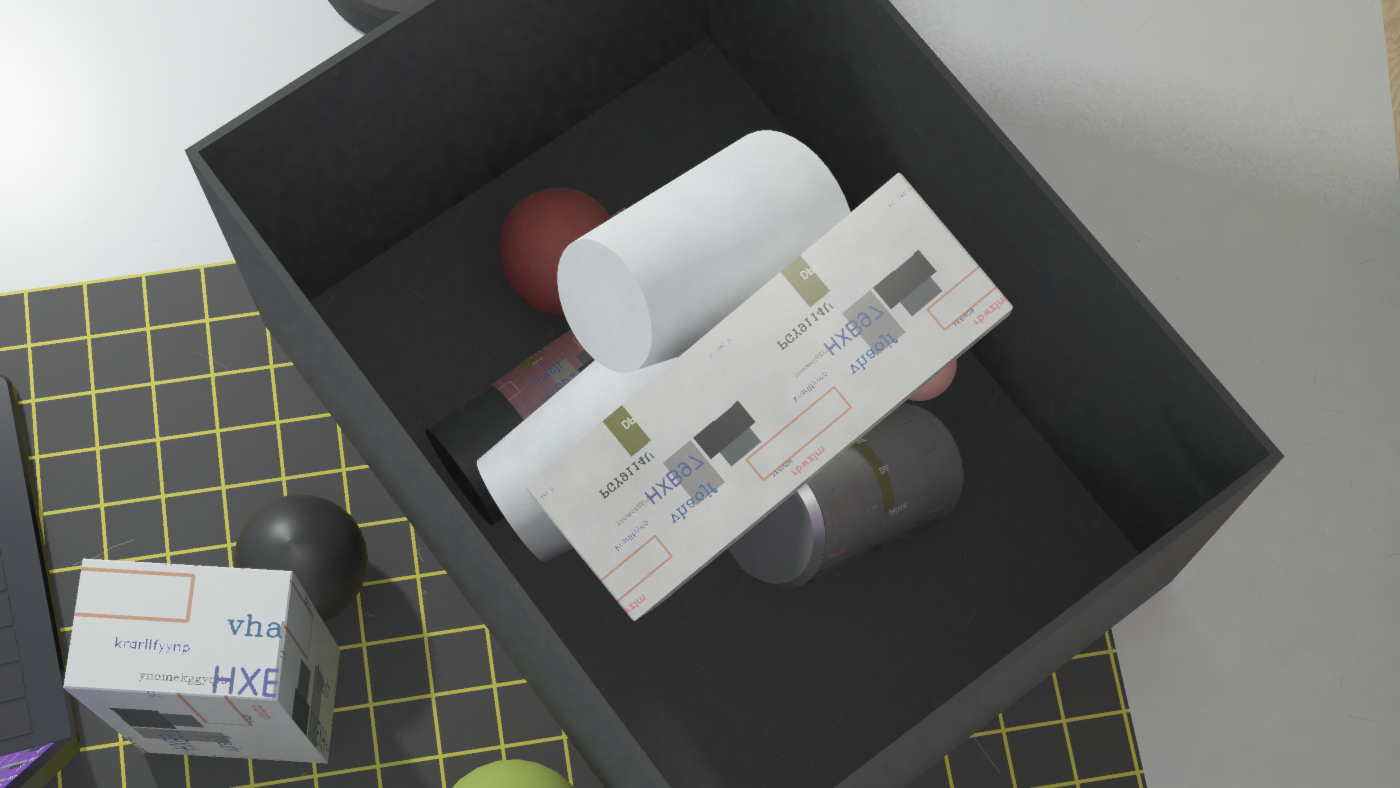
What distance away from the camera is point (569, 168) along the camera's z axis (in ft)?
4.044

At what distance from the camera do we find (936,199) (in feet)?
3.649

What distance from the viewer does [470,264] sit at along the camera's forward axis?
3.979 ft

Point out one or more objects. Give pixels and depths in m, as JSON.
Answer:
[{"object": "ball", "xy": [308, 549], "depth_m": 1.095}, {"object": "can", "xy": [859, 502], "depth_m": 1.069}]

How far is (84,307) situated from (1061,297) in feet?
1.718

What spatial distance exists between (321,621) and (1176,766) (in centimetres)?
43.6

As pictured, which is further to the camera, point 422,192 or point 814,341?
point 422,192

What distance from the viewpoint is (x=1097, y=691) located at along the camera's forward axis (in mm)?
1147

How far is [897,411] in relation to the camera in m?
1.132

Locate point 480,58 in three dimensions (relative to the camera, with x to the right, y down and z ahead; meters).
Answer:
(-0.108, -0.165, 1.098)

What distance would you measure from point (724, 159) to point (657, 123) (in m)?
0.260

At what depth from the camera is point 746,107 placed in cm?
124.7

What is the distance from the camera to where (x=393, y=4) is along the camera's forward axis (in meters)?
1.228

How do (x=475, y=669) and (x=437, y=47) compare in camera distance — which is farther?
(x=475, y=669)

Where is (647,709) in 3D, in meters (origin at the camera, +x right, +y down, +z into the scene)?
(-0.027, 0.160, 1.136)

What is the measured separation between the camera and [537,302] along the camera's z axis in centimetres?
116.5

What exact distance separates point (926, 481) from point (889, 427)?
3.2 centimetres
